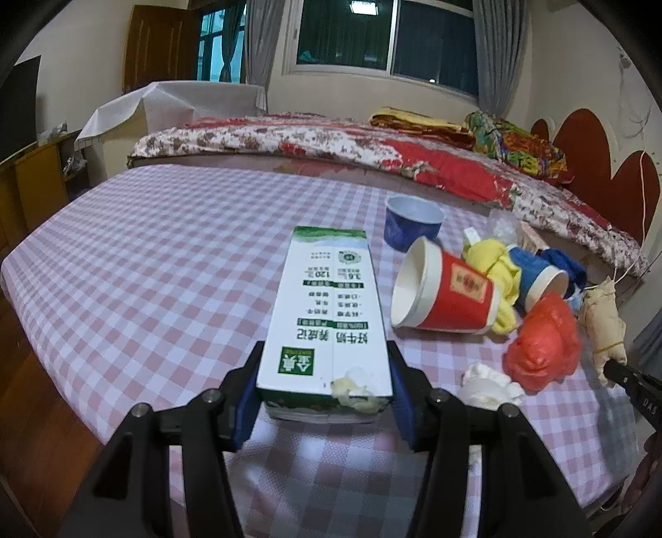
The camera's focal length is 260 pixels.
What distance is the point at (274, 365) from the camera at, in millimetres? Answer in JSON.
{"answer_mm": 96}
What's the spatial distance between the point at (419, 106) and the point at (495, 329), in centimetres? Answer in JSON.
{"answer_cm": 207.8}
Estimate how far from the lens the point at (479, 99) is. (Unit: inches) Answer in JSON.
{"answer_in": 52.1}
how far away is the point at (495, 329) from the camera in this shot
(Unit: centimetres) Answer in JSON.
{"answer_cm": 18.6}
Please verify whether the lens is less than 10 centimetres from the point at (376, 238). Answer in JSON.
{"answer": false}
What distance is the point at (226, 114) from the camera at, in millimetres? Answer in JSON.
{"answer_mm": 1104}
